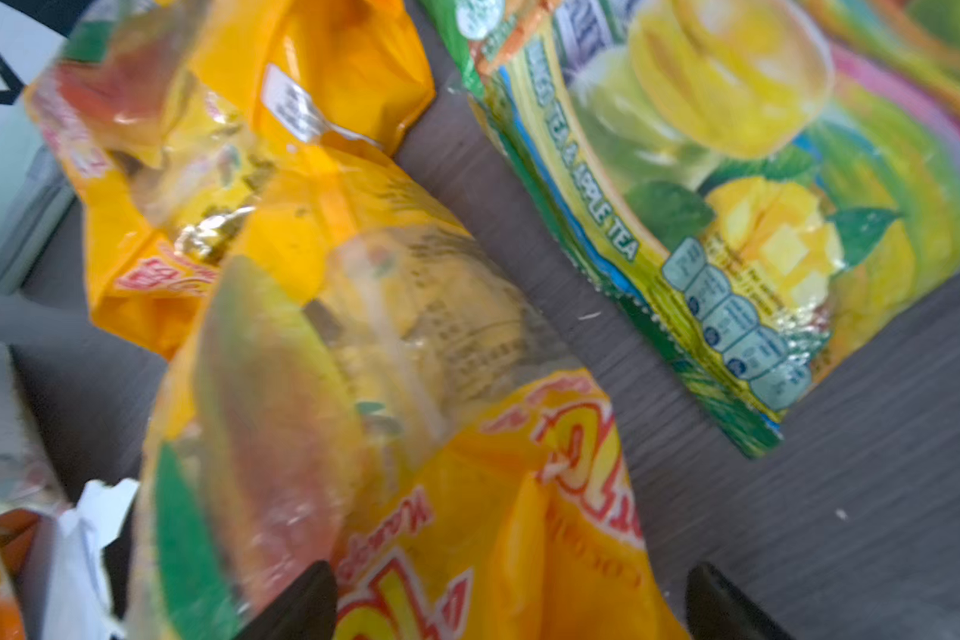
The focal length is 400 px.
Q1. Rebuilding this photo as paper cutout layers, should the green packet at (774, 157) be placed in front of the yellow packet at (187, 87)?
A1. yes

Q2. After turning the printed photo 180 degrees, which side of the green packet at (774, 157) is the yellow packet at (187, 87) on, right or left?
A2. right

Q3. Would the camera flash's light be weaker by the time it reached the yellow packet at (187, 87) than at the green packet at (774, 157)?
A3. yes

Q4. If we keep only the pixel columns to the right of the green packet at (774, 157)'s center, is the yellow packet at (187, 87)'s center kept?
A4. no

